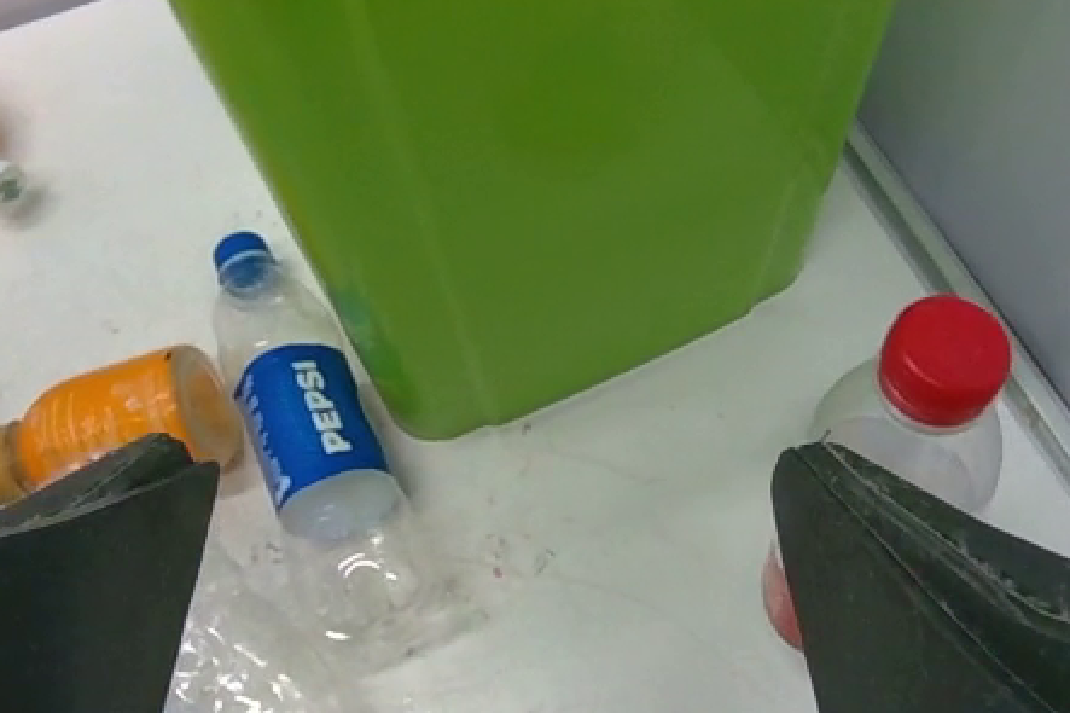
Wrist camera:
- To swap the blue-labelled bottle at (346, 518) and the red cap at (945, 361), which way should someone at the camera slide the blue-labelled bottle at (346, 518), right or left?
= right
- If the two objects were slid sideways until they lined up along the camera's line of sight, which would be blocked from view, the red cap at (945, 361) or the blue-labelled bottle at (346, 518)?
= the blue-labelled bottle
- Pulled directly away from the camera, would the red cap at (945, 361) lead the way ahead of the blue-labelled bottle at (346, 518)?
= no
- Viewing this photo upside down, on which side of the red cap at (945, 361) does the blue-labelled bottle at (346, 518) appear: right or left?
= right
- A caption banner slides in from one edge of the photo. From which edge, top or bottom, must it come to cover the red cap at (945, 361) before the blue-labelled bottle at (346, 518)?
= top
